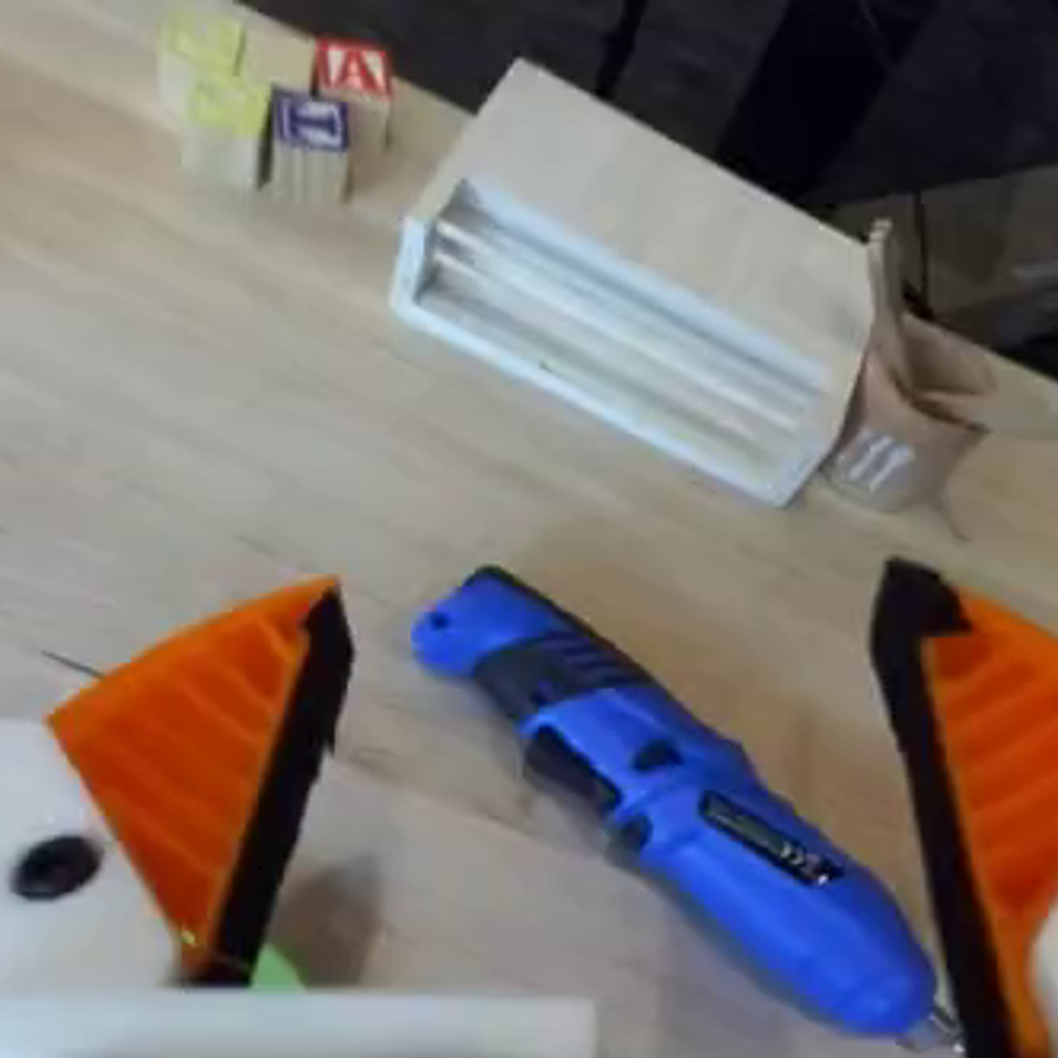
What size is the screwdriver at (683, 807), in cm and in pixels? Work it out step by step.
Real size ≈ 22.4 cm
Opposite edges: (456, 590), (931, 1044)
Apparent size = √((931 - 456)² + (1044 - 590)²) = 657 px
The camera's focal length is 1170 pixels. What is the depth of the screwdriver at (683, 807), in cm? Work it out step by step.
Depth = focal length × real size / apparent size = 1170 × 22.4 / 657 = 39.9 cm
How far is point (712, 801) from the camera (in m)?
0.38
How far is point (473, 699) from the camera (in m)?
0.42
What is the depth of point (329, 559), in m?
0.43
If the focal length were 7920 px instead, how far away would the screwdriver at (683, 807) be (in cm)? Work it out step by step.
Depth = focal length × real size / apparent size = 7920 × 22.4 / 657 = 270.0 cm
